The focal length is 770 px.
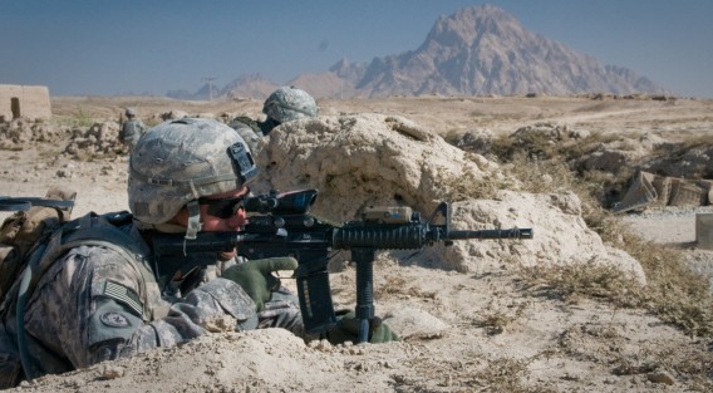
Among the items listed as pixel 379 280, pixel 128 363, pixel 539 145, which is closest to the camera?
pixel 128 363

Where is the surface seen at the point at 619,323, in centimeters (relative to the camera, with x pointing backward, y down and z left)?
(-402, 67, -139)

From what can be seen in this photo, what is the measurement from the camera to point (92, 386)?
264cm

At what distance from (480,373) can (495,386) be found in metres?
0.13

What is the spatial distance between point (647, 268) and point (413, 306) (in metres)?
2.65

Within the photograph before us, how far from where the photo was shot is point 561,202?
6.41 metres

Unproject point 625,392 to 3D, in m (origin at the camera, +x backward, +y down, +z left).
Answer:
(-2.91, 0.75, -1.03)

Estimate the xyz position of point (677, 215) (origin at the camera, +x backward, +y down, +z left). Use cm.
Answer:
(-1220, 30, -514)

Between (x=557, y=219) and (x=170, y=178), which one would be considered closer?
(x=170, y=178)

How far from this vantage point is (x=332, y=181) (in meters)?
6.76

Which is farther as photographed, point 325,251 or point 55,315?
point 325,251

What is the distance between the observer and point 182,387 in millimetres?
2613

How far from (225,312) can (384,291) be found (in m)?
2.11

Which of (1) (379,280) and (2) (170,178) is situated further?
(1) (379,280)

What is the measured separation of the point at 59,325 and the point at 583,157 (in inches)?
568

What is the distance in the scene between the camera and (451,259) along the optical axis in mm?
5482

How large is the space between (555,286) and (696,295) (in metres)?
0.88

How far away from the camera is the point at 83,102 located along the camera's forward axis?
61.7m

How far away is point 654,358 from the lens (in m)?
3.28

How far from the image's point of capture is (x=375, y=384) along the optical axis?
281cm

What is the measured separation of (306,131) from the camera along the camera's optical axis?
23.2 feet

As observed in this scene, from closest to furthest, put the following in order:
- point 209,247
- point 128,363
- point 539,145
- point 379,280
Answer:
point 128,363
point 209,247
point 379,280
point 539,145

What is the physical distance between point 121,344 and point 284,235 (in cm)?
94
